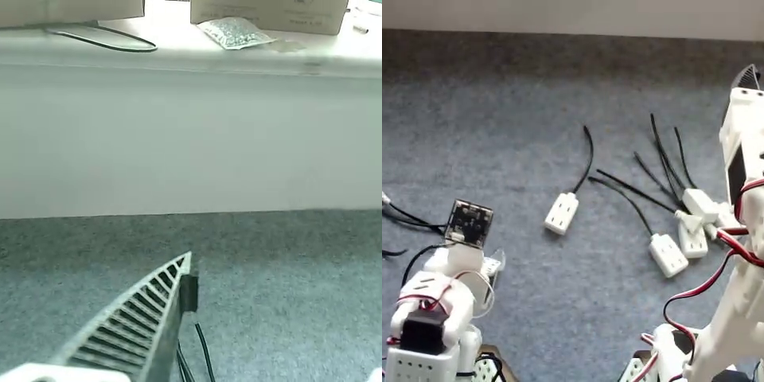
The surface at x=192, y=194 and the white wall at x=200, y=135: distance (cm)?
10.4
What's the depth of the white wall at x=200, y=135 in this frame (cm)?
46.9
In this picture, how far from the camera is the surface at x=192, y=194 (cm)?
53.7
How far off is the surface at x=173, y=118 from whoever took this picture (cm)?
45.2
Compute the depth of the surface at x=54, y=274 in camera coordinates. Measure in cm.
47.9
